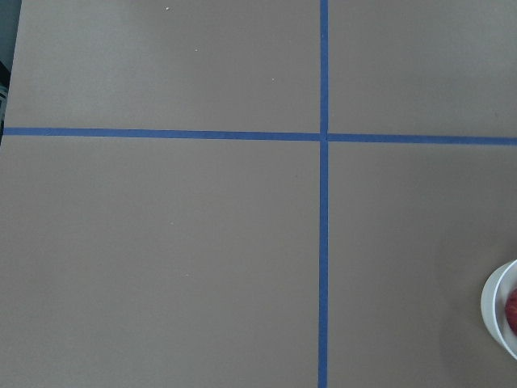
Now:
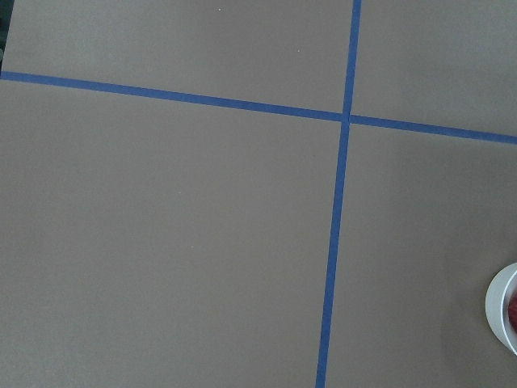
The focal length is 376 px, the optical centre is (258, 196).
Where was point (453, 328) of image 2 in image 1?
[451, 334]
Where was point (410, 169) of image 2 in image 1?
[392, 180]
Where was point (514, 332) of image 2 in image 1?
[514, 335]
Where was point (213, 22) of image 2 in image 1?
[191, 62]
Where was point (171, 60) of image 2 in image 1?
[156, 101]
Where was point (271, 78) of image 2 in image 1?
[249, 108]
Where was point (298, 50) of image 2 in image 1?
[272, 79]
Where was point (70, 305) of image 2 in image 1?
[78, 339]
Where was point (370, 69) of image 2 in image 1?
[343, 89]
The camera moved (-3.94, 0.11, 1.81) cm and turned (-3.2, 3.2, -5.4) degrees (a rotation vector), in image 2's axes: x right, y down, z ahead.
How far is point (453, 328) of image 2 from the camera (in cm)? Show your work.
Same point in image 1: (451, 334)
Lens distortion: small
With the camera's turn undone = (451, 334) rotated by (3.2, -3.2, 5.4) degrees = (410, 323)
Disparity in x = 410 - 453 = -43 px
Pixels from centre = 410 - 258 = 152 px
Depth = (focal length × move right - pixels from centre × move ahead) / disparity = (376 × (-3.94) - 152 × 1.81) / (-43) = (-1481.44 - 275.12) / (-43) = -1756.56 / (-43) = 40.9 cm
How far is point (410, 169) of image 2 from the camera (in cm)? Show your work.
Same point in image 1: (392, 180)
Lens distortion: small
With the camera's turn undone = (392, 180) rotated by (3.2, -3.2, 5.4) degrees = (371, 171)
Disparity in x = 371 - 410 = -39 px
Pixels from centre = 371 - 258 = 113 px
Depth = (focal length × move right - pixels from centre × move ahead) / disparity = (376 × (-3.94) - 113 × 1.81) / (-39) = (-1481.44 - 204.53) / (-39) = -1685.97 / (-39) = 43.2 cm
